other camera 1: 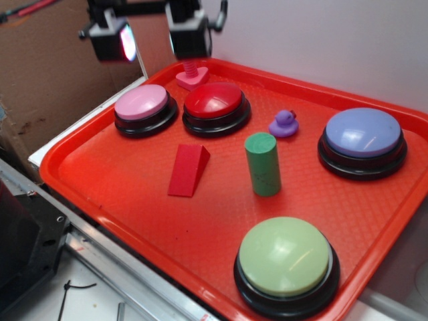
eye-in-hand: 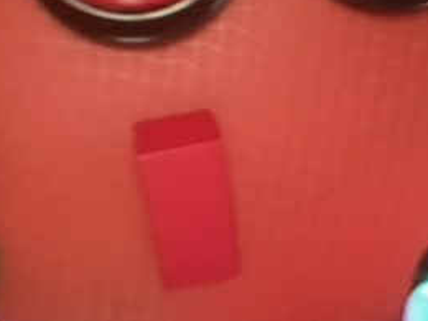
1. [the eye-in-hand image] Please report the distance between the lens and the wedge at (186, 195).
193mm, roughly.
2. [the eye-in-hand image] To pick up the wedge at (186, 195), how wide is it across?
It's about 31mm across.
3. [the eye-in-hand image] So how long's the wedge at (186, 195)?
I make the wedge at (186, 195) about 65mm.
